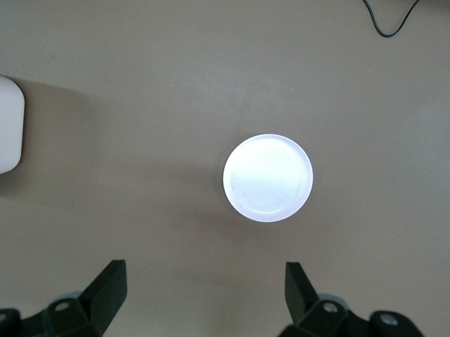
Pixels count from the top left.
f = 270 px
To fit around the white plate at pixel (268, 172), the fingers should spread 18.4 centimetres.
